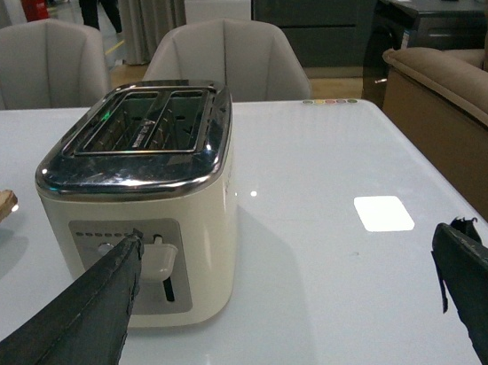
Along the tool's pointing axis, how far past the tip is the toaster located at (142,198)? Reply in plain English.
Along the tool axis, the toaster located at (142,198) sits beyond the tool tip by 0.126 metres.
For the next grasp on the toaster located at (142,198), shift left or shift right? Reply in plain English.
The side of the gripper that the toaster located at (142,198) is on is the left.
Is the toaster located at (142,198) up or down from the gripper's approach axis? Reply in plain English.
For pointing at the toaster located at (142,198), the required vertical shift in the gripper's own frame is down.
